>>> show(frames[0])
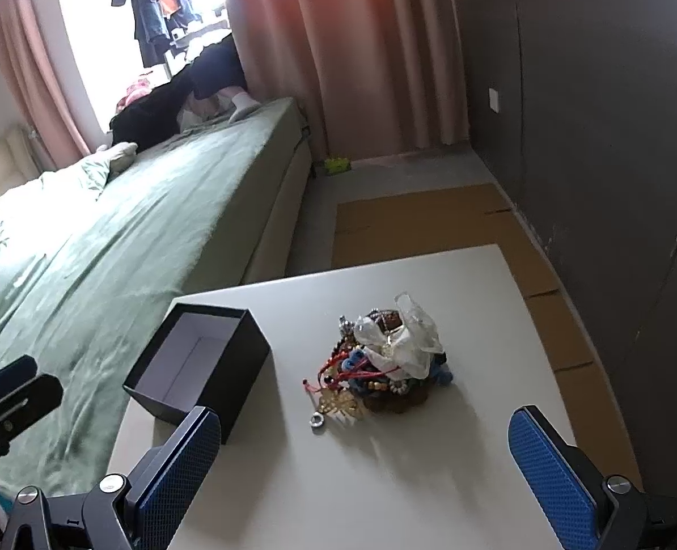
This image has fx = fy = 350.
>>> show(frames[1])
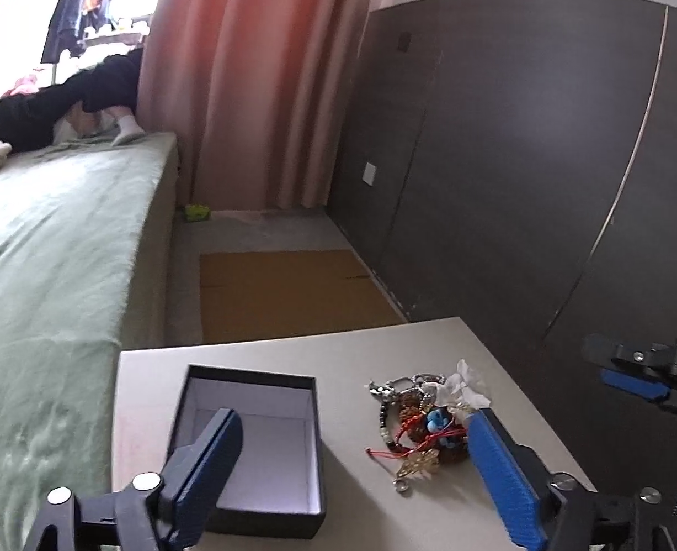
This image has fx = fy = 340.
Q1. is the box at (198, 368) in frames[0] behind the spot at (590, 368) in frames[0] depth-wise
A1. No

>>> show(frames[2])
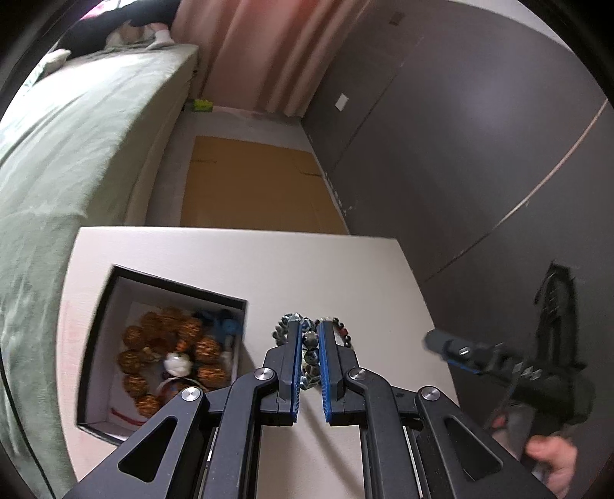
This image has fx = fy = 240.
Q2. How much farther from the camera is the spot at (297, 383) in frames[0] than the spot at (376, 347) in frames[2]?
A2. 66 mm

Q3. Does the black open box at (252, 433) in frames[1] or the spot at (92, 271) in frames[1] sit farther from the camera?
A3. The spot at (92, 271) in frames[1]

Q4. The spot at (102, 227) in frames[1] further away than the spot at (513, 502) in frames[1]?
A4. Yes

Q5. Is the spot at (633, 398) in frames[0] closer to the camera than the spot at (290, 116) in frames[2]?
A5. Yes

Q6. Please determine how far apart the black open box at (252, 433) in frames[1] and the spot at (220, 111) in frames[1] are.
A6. 1448 mm

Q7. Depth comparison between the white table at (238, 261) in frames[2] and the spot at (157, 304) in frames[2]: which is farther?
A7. The white table at (238, 261) in frames[2]

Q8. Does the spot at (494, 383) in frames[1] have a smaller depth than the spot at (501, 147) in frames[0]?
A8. Yes

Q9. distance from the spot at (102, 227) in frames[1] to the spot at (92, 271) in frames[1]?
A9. 158 mm

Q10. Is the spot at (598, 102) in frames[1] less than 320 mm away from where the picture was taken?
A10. No

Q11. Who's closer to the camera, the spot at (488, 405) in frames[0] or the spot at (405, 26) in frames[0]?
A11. The spot at (488, 405) in frames[0]

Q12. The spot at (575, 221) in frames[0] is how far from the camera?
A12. 714 mm

